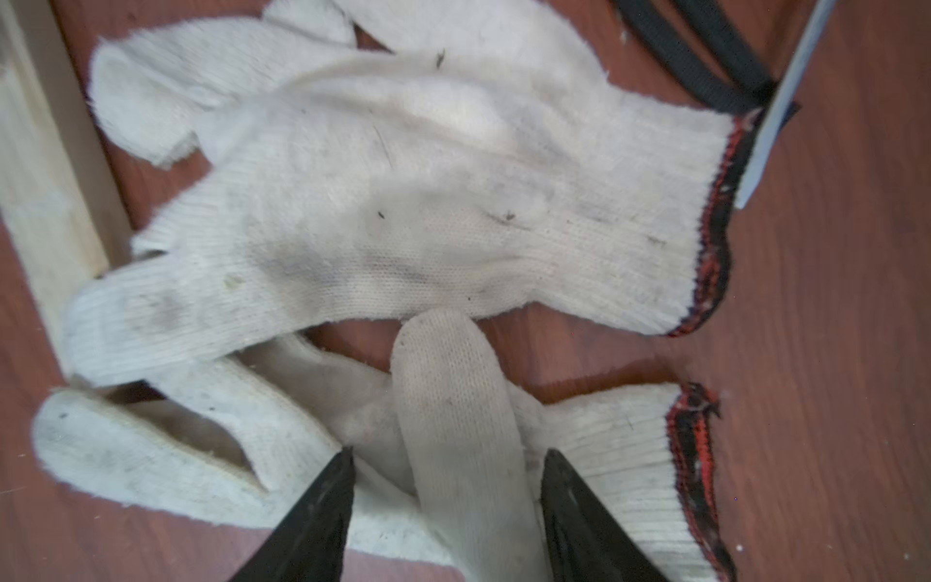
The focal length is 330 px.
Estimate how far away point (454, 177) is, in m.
0.098
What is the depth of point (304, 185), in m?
0.090
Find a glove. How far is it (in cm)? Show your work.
Pixel: (412, 183)
Edges: (181, 194), (734, 144)
Apparent size = sqrt((734 - 181)^2 + (194 - 144)^2) = 555 px
Physical size ≈ 15.7 cm
Distance from the camera = focal length * physical size / apparent size = 330 * 15.7 / 555 = 9.3 cm
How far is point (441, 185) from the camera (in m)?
0.098
